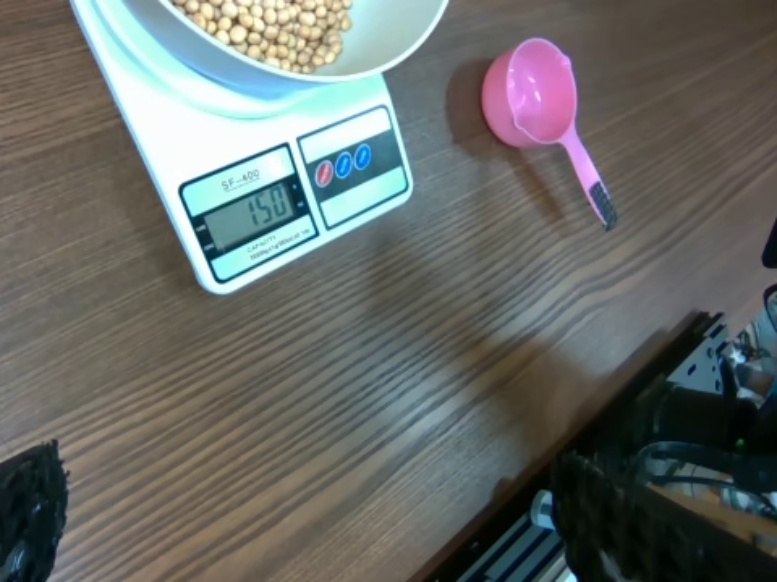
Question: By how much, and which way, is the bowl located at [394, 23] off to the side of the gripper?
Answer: Close to 0.034 m to the right.

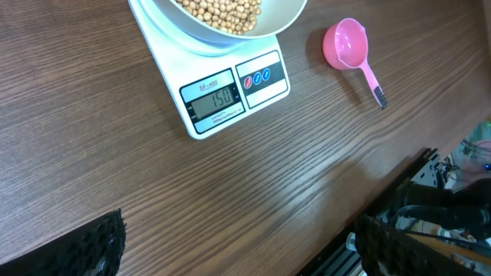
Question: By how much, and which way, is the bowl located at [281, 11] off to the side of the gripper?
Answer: Close to 0.036 m to the right.

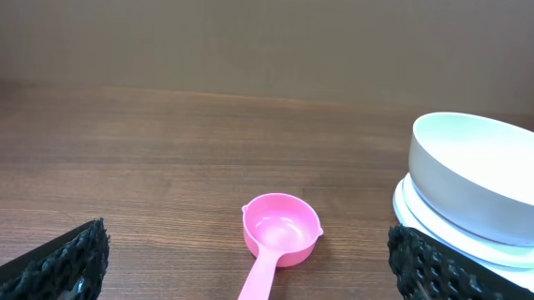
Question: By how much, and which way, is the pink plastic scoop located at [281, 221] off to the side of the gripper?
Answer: Close to 0.027 m to the right.

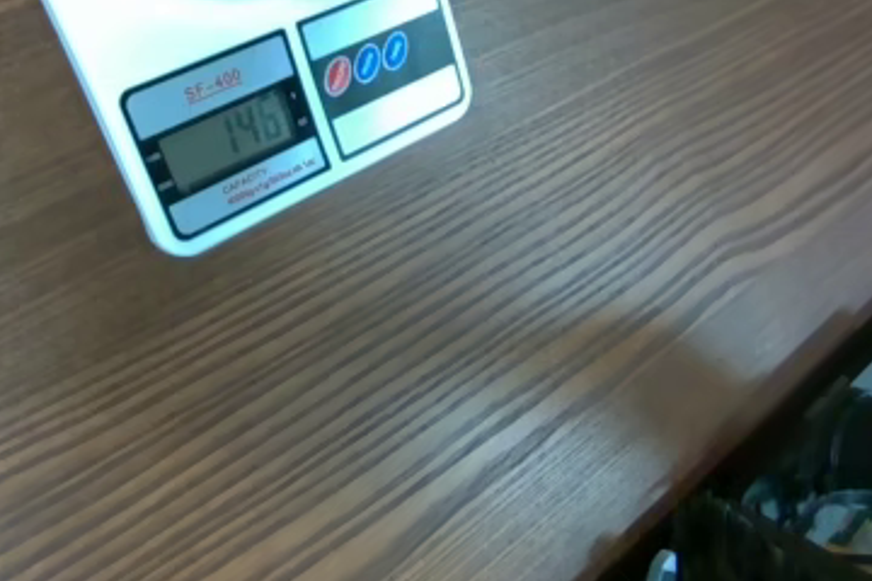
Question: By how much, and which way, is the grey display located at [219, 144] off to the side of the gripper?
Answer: Close to 0.039 m to the left.

